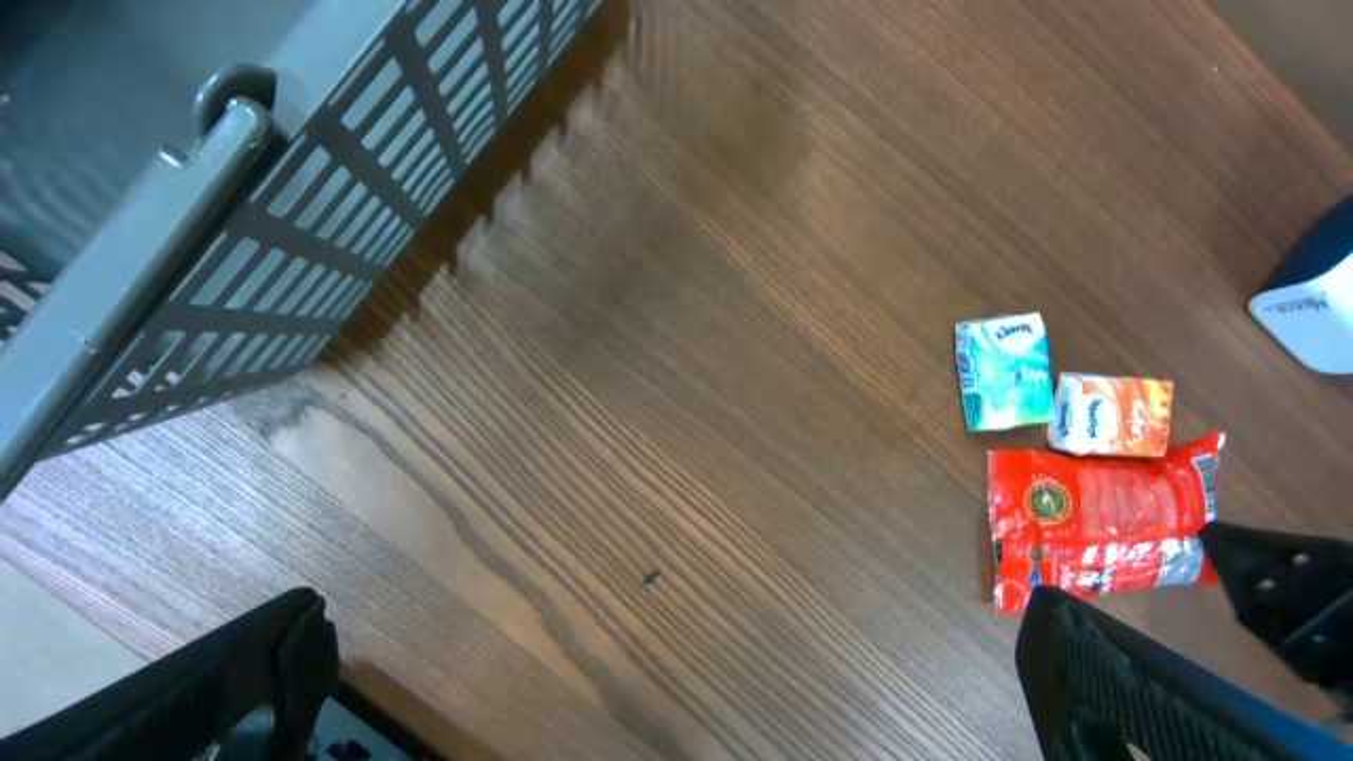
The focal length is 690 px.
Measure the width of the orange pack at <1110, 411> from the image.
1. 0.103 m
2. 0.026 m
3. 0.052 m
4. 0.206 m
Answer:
3. 0.052 m
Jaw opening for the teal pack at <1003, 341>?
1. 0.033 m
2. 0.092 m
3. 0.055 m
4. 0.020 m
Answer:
3. 0.055 m
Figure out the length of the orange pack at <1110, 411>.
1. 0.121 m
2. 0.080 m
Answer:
2. 0.080 m
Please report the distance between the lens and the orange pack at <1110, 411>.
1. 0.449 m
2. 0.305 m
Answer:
1. 0.449 m
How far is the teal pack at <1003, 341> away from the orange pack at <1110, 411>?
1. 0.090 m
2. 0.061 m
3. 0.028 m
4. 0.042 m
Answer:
1. 0.090 m
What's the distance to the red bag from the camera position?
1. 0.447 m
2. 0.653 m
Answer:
1. 0.447 m
